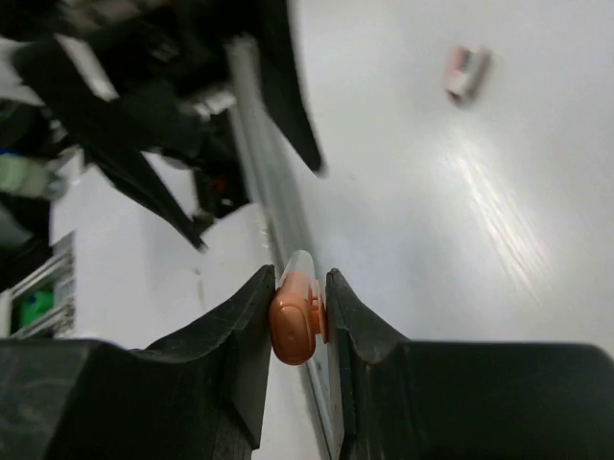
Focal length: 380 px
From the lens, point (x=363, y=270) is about 47 cm away.
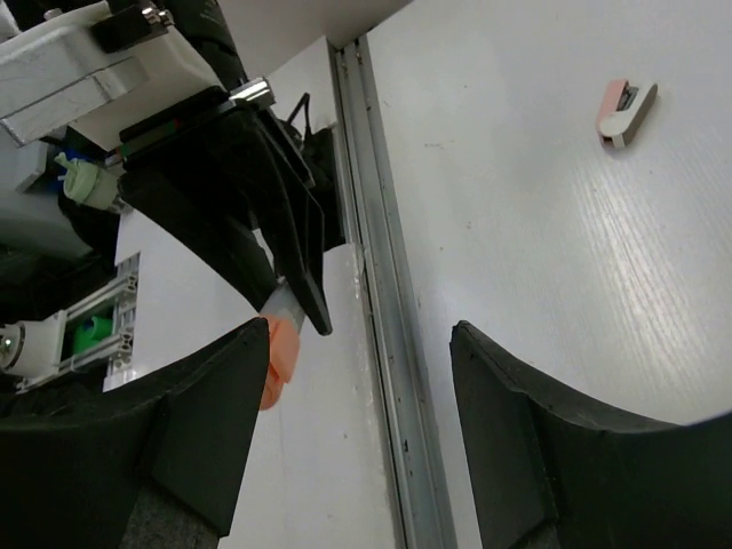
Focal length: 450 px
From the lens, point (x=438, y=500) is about 44 cm away.
